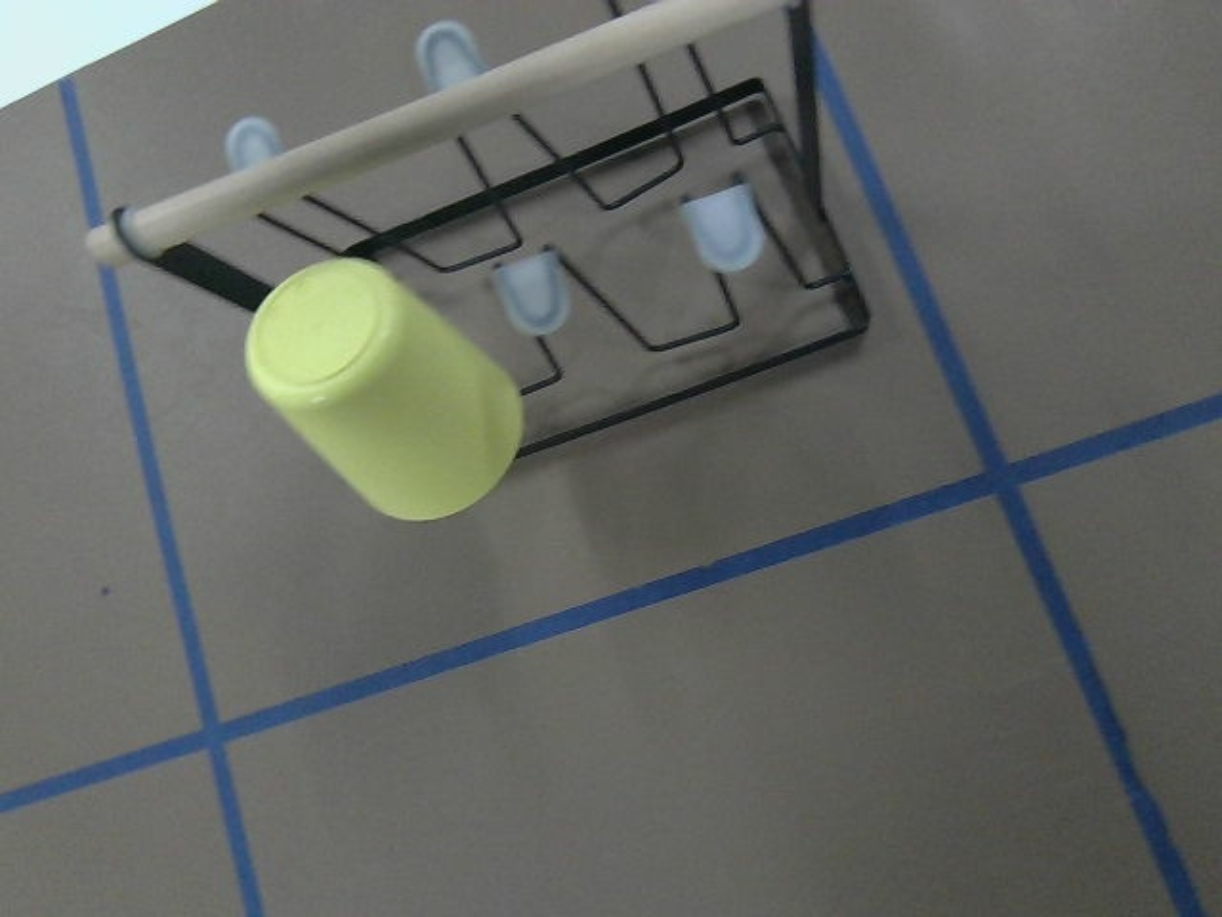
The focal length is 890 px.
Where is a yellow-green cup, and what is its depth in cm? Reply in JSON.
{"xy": [379, 383], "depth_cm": 28.3}
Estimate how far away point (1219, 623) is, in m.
0.36
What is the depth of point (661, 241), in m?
0.44
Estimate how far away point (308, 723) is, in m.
0.45
